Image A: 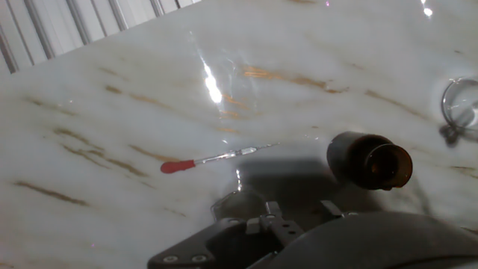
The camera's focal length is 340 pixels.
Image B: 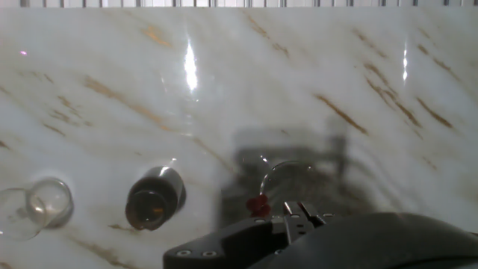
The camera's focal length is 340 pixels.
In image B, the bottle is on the left.
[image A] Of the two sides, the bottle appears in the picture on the right.
